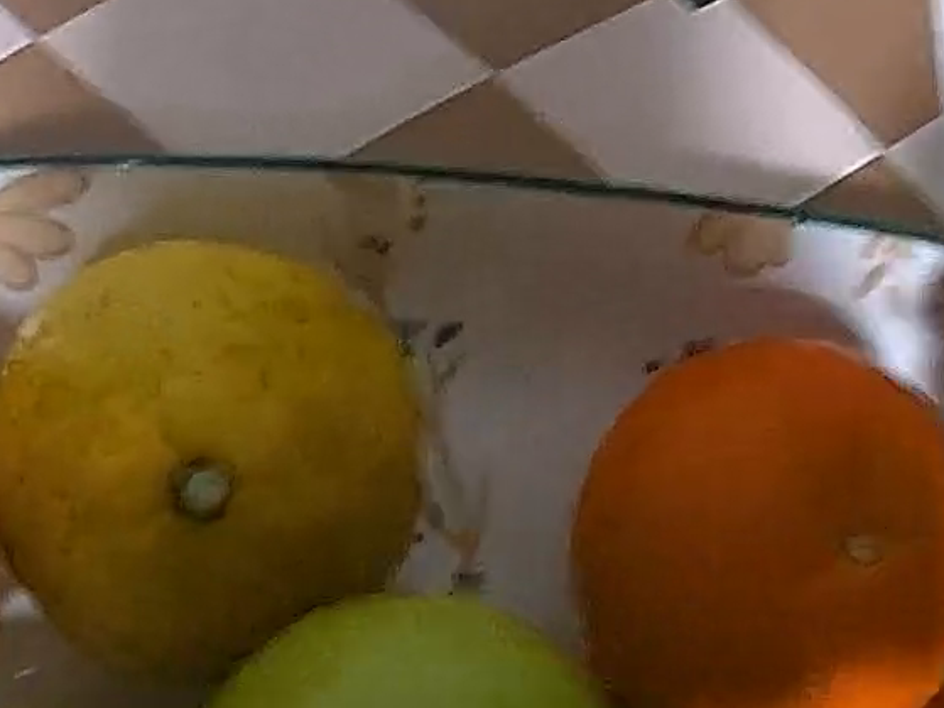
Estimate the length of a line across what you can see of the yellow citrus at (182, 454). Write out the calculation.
True size ≈ 5.5 cm
Endpoints: (3, 550), (395, 341)
Size in pixels = √((395 − 3)² + (550 − 341)²) = 444 px
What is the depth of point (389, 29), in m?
0.18
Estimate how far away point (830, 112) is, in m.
0.19
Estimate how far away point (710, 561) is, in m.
0.13
